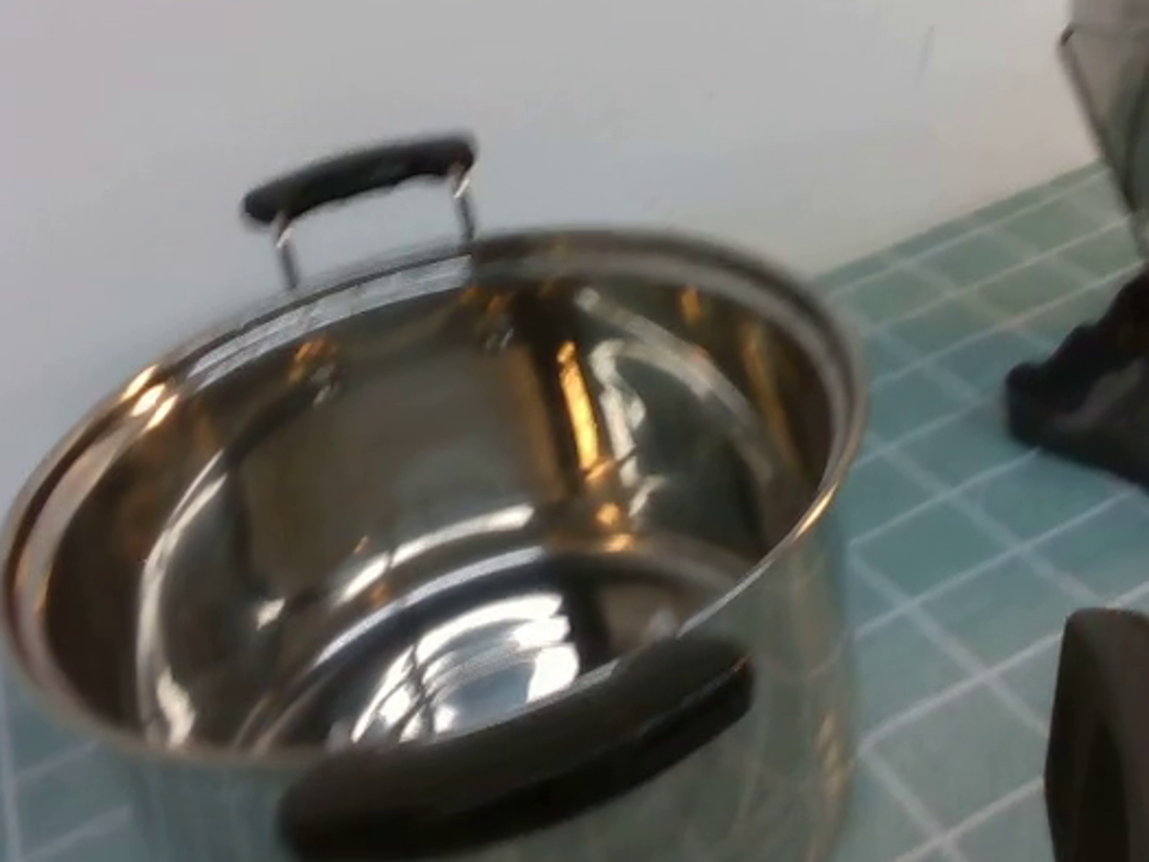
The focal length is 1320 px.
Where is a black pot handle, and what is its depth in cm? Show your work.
Location: (406, 803)
Edge pixels: (287, 845), (750, 683)
Size in the image = sqrt((750 - 287)^2 + (845 - 683)^2) = 491 px
Physical size ≈ 8.7 cm
Distance = focal length * physical size / size in the image = 1320 * 8.7 / 491 = 23.4 cm
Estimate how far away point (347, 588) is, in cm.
47.4
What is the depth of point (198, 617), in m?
0.416
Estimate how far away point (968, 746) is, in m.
0.409
